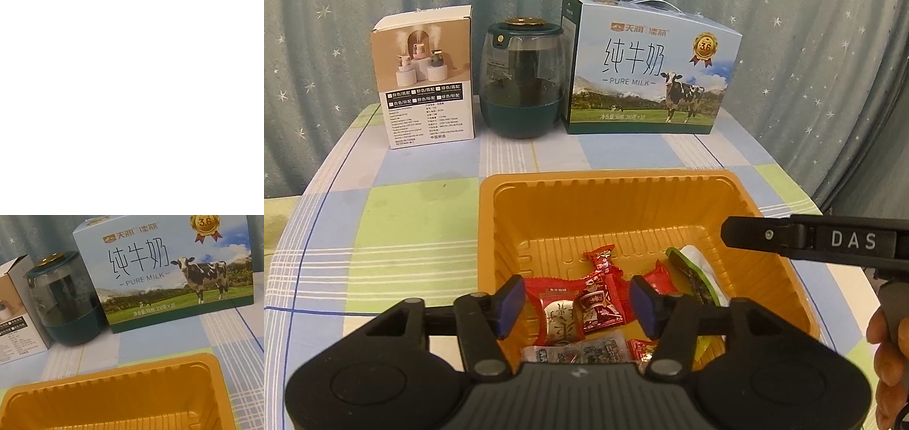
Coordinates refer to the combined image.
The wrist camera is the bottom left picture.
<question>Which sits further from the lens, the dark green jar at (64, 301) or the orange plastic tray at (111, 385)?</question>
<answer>The more distant is the dark green jar.</answer>
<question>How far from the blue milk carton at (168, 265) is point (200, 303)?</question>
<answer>Best guess: 9.2 cm.</answer>
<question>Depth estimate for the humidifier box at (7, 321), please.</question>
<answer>Depth: 45.0 cm.</answer>
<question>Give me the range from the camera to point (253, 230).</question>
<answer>Depth: 53.1 cm.</answer>
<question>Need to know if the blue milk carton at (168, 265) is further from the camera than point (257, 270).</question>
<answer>no</answer>
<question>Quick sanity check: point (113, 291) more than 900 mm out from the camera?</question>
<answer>no</answer>
